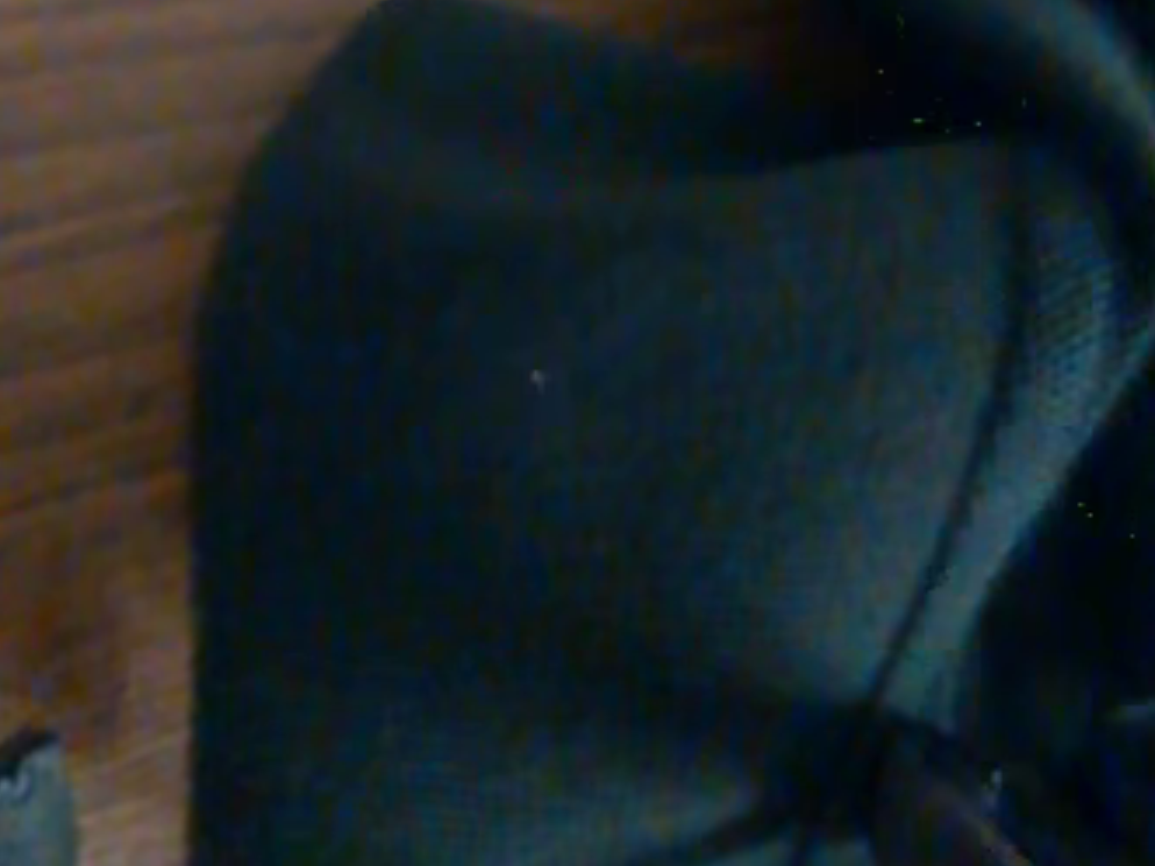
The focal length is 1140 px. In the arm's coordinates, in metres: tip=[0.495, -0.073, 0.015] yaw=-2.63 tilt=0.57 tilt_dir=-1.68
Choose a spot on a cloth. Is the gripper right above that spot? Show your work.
Cloth: pixel (1010, 403)
Where the gripper would land: (470, 787)
Error right in the image: about 0.036 m
Error up in the image: about 0.033 m
Image right, in the arm's axes = (cos(yaw), sin(yaw)) = (cos(-2.63), sin(-2.63)) = (-0.872, -0.490)
Image up, in the arm's axes = (-sin(yaw), cos(yaw)) = (0.490, -0.872)
Move = error right * image right + error up * image up = 0.036 * (-0.872, -0.490) + 0.033 * (0.490, -0.872) = (-0.015, -0.046) m
Goal = tip + move = (0.495, -0.073) + (-0.015, -0.046) = (0.480, -0.119) m
Distance to move = sqrt((-0.015)^2 + (-0.046)^2) = 0.048 m
Lined up (within 0.02 m)? 0.048 >= 0.02, so no
